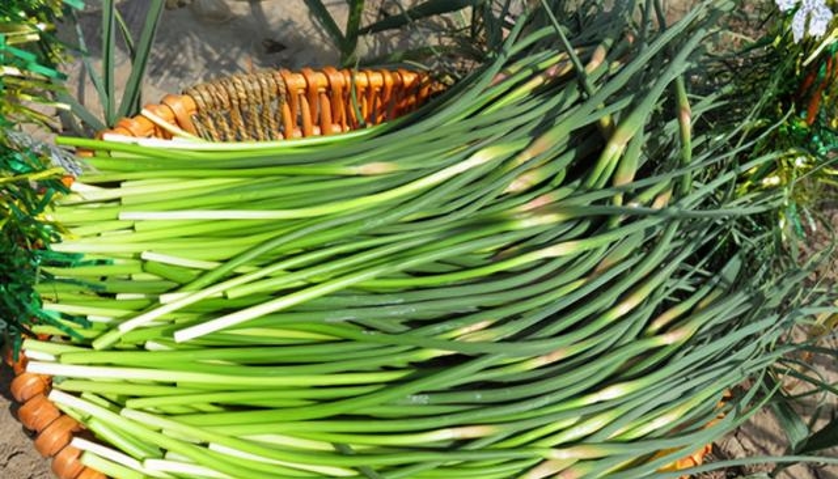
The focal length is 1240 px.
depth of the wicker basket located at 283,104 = 81 cm
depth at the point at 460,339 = 63 cm
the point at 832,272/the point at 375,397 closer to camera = the point at 375,397
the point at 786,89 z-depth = 69 cm
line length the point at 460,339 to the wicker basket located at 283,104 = 25 cm
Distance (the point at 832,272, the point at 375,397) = 45 cm
